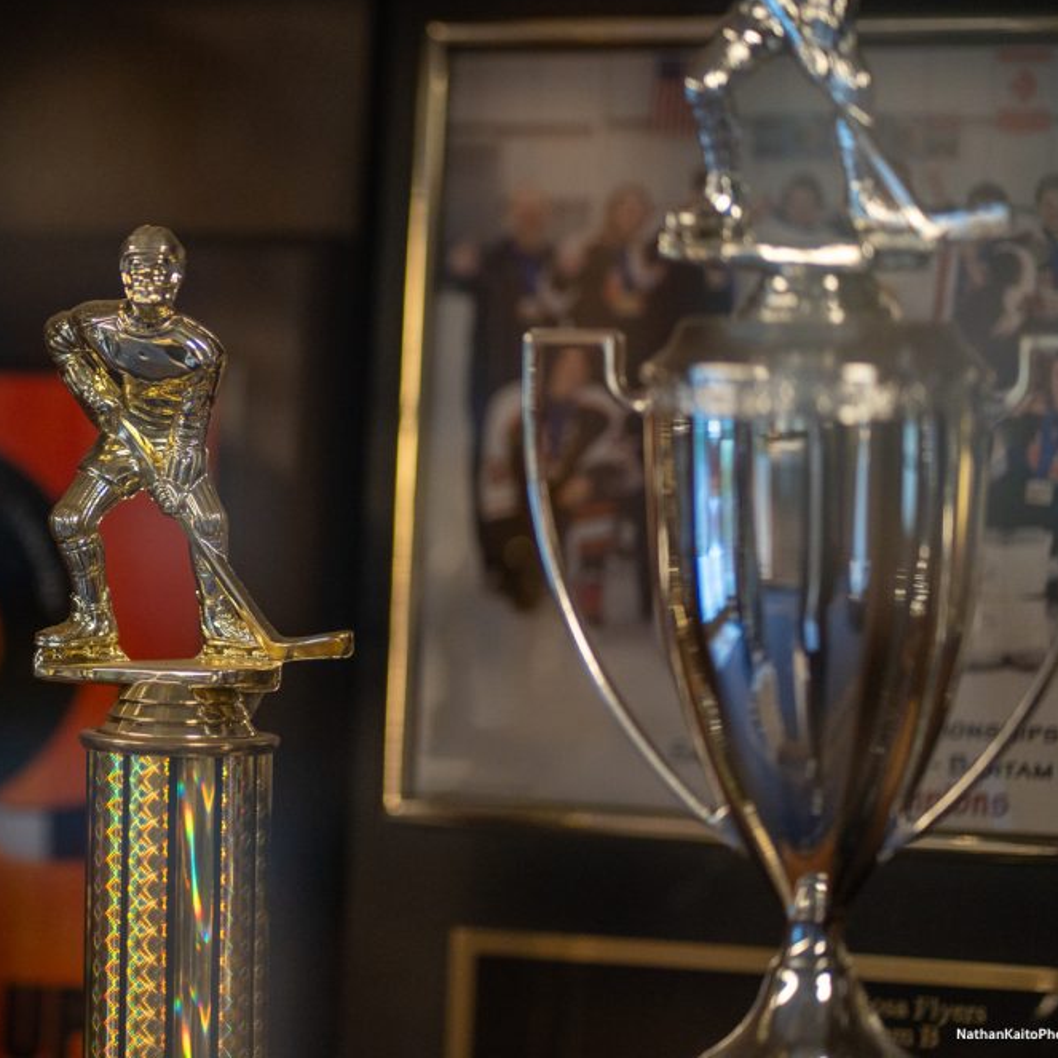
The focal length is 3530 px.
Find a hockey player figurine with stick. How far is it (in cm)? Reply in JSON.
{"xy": [155, 460], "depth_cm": 108.4}
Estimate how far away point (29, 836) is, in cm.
124.3
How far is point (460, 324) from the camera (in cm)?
120.1
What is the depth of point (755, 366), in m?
0.985
